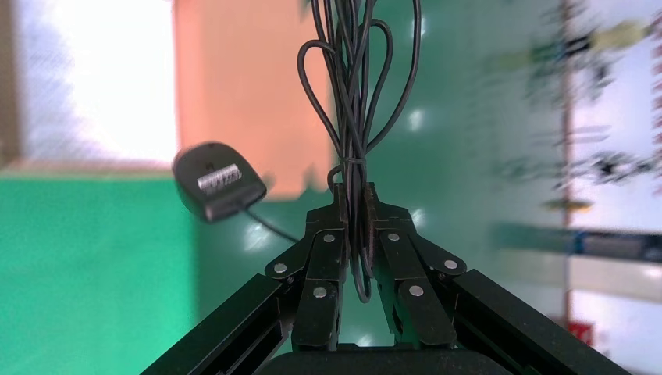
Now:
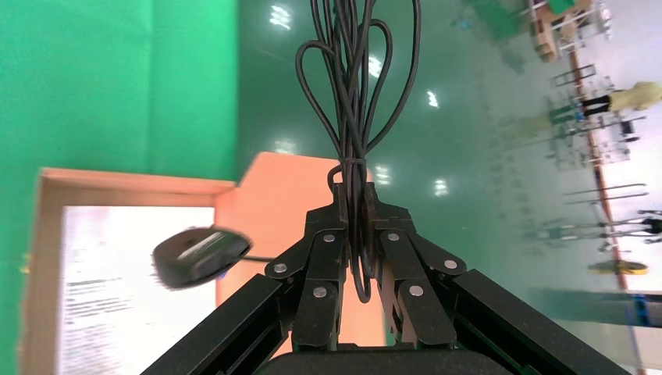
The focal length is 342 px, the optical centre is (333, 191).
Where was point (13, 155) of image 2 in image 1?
out of view
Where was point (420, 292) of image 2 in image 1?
on the gripper
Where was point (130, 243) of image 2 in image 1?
[86, 24]
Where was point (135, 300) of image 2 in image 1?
[94, 79]
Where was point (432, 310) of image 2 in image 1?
on the gripper
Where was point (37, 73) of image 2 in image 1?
out of view
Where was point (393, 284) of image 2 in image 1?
on the gripper
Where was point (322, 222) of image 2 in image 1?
on the gripper
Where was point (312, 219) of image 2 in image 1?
on the gripper
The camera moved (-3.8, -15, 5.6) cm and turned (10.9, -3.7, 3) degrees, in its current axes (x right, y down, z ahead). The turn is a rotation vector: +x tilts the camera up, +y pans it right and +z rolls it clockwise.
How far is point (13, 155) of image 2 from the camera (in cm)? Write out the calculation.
Same point in image 1: out of view, so can't triangulate
Depth by eye ≈ 30.4 cm
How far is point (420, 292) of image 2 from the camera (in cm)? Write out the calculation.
Same point in image 1: it moves with the camera, so can't triangulate
Depth by eye ≈ 8.8 cm
